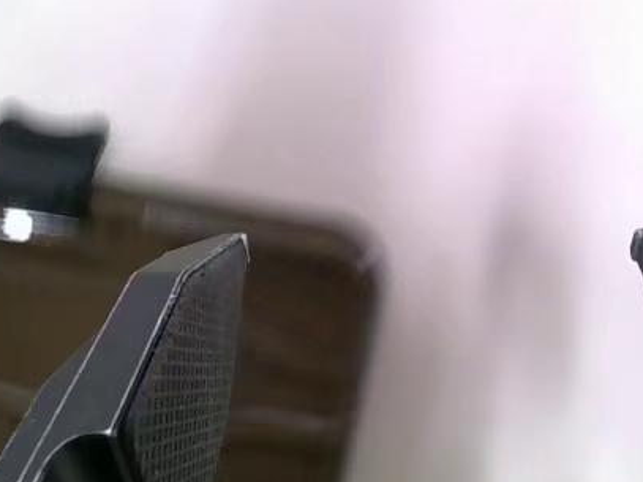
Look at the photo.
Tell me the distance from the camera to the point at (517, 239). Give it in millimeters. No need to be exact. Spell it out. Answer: one hundred fifty-six millimetres
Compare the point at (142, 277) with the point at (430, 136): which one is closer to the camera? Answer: the point at (142, 277)
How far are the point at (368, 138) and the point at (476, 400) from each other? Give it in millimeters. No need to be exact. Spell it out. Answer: seventy-five millimetres
